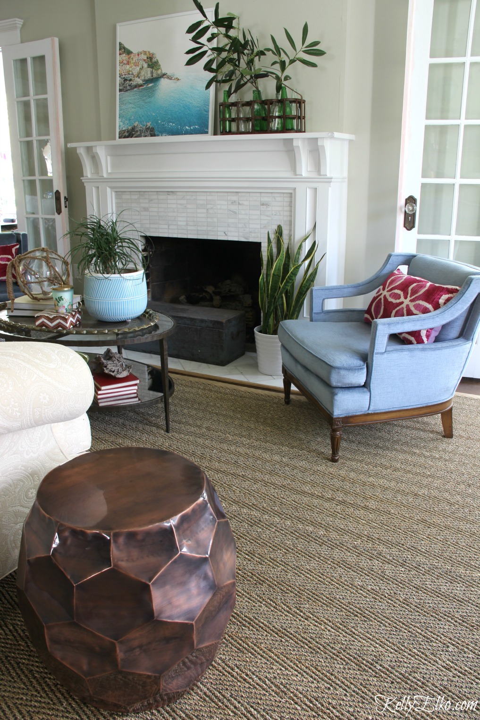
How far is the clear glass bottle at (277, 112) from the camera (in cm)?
332.8
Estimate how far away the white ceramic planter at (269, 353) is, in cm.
351.0
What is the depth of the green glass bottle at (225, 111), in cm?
352.1
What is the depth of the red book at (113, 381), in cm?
264.3
